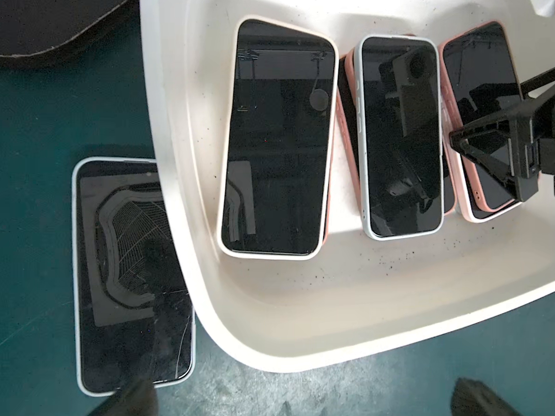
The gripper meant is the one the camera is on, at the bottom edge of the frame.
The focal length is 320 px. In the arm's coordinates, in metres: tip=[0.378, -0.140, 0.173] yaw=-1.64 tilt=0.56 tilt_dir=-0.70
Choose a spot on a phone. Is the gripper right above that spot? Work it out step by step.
Phone: pixel (274, 192)
Spot straight below the gripper: (239, 293)
Gap right in the picture: about 0.023 m
Gap up in the picture: about 0.066 m
Picture right, in the arm's axes = (cos(yaw), sin(yaw)) = (cos(-1.64), sin(-1.64)) = (-0.069, -0.998)
Picture up, in the arm's axes = (-sin(yaw), cos(yaw)) = (0.998, -0.069)
Move = gap right * picture right + gap up * picture up = 0.023 * (-0.069, -0.998) + 0.066 * (0.998, -0.069) = (0.064, -0.028) m
Goal = tip + move = (0.378, -0.140) + (0.064, -0.028) = (0.442, -0.168) m
Distance to move = sqrt(0.064^2 + (-0.028)^2) = 0.070 m
Lined up (within 0.02 m)? 0.070 >= 0.02, so no
